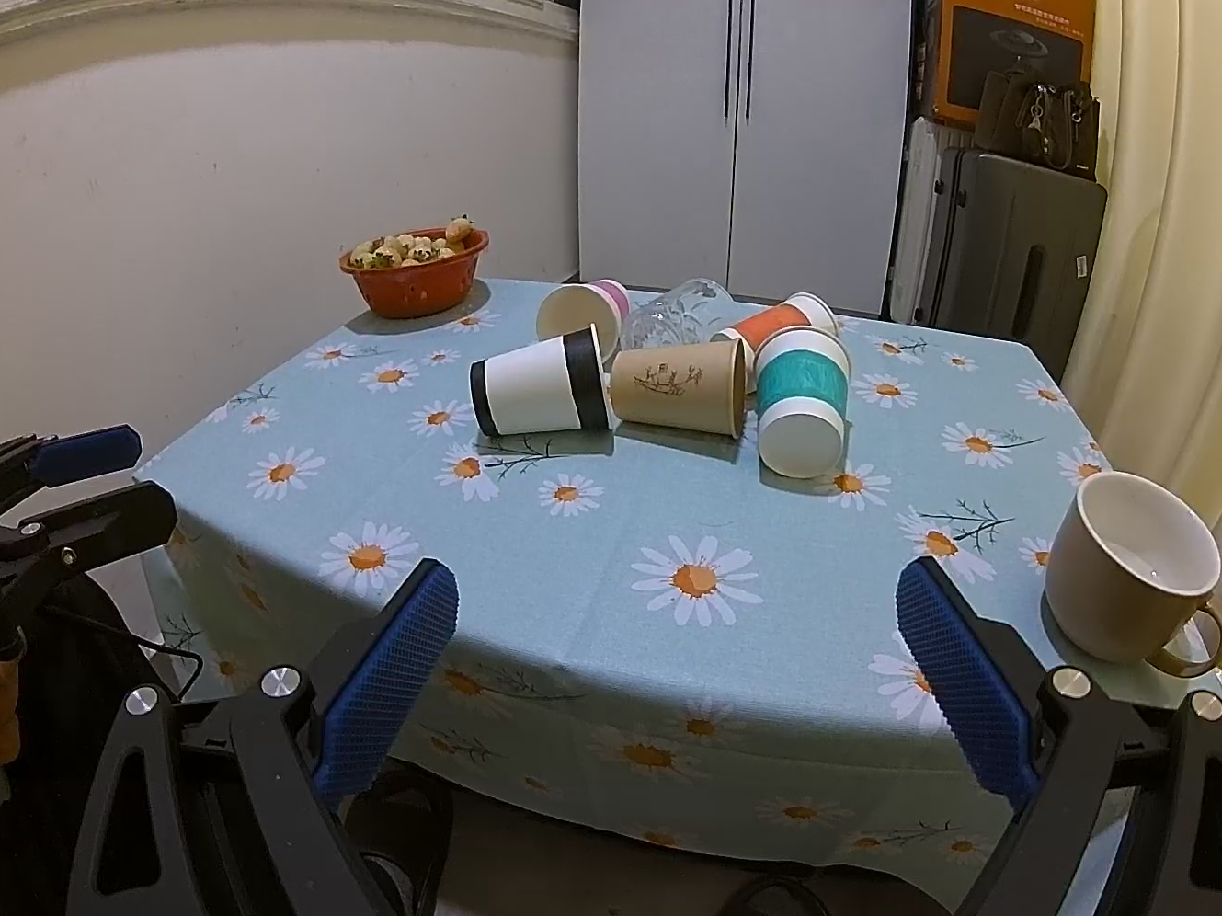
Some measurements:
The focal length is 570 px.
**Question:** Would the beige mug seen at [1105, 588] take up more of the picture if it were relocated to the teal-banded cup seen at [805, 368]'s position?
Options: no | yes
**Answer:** no

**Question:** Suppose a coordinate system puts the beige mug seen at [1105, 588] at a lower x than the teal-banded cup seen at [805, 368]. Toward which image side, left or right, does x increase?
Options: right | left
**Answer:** left

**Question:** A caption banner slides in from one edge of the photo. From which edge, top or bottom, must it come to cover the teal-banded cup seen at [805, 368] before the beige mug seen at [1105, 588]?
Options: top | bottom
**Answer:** top

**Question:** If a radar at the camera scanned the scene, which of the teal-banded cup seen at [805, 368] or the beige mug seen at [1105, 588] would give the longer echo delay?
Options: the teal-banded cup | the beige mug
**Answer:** the teal-banded cup

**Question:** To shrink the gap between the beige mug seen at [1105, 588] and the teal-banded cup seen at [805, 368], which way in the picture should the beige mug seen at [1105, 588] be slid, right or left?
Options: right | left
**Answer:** left

